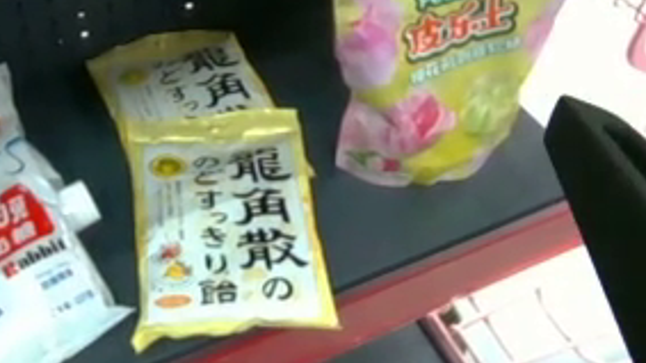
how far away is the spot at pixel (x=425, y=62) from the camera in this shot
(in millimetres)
519 millimetres

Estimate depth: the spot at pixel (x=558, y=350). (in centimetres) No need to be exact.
96 centimetres

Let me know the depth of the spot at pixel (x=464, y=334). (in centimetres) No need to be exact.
95 centimetres

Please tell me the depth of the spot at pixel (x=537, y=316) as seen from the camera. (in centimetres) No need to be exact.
101 centimetres

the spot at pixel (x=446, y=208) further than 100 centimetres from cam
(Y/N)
N

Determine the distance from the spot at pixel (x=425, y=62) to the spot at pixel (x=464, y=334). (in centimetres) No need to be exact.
51 centimetres

